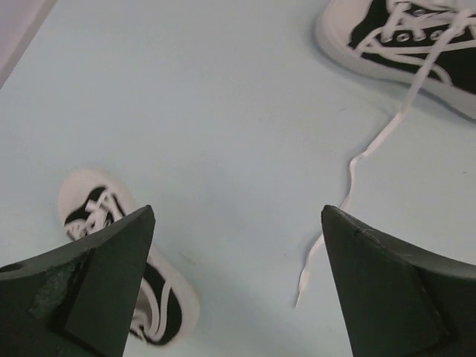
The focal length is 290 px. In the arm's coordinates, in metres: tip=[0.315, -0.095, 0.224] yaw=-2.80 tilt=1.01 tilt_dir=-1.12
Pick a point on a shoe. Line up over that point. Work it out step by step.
Shoe: pixel (93, 201)
Spot straight below the gripper: (271, 214)
Offset right in the image ≈ -0.211 m
Offset up in the image ≈ 0.019 m
Image right, in the arm's axes = (cos(yaw), sin(yaw)) = (cos(-2.80), sin(-2.80)) = (-0.942, -0.335)
Image up, in the arm's axes = (-sin(yaw), cos(yaw)) = (0.335, -0.942)
Move = offset right * image right + offset up * image up = -0.211 * (-0.942, -0.335) + 0.019 * (0.335, -0.942) = (0.205, 0.053) m
Target = tip + move = (0.315, -0.095) + (0.205, 0.053) = (0.520, -0.042) m
Distance to move = sqrt(0.205^2 + 0.053^2) = 0.212 m
Lined up before the move (within 0.02 m)? 0.212 >= 0.02, so no
